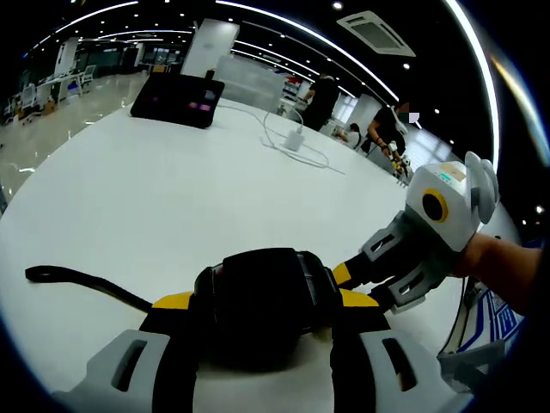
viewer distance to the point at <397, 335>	5 cm
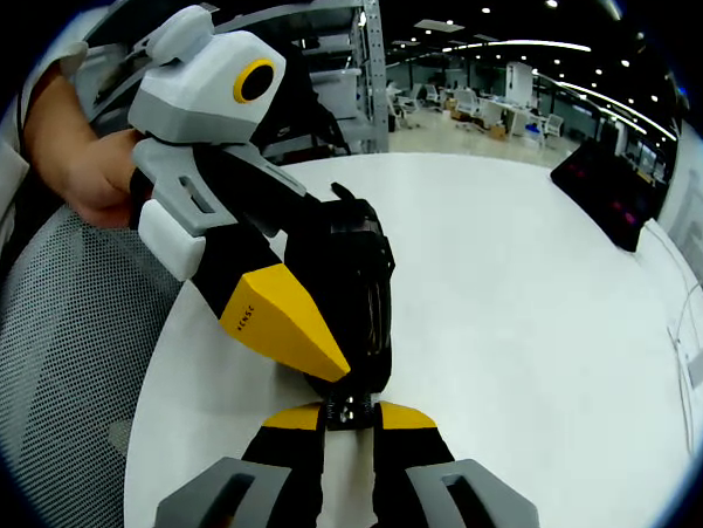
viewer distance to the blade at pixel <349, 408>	10 cm
